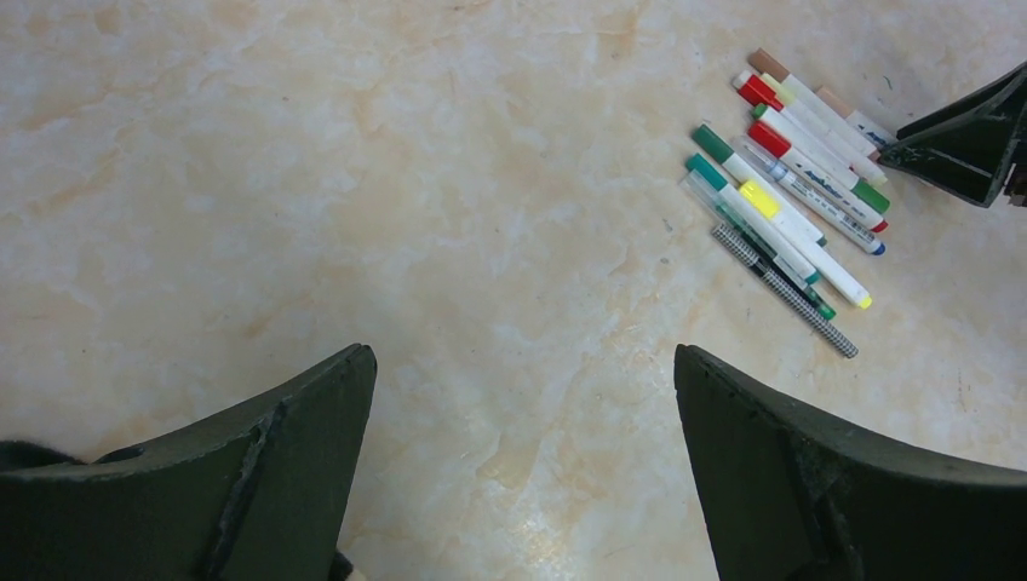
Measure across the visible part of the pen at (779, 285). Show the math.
Real size: about 13.1 cm
Opposite edges: (715, 227), (855, 354)
Apparent size = sqrt((855 - 715)^2 + (354 - 227)^2) = 189 px
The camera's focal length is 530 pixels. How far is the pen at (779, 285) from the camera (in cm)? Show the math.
Distance = focal length * real size / apparent size = 530 * 13.1 / 189 = 36.7 cm
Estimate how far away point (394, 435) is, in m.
0.304
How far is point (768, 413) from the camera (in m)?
0.094
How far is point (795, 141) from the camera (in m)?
0.381
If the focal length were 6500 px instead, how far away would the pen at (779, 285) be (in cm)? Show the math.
Distance = focal length * real size / apparent size = 6500 * 13.1 / 189 = 450.5 cm
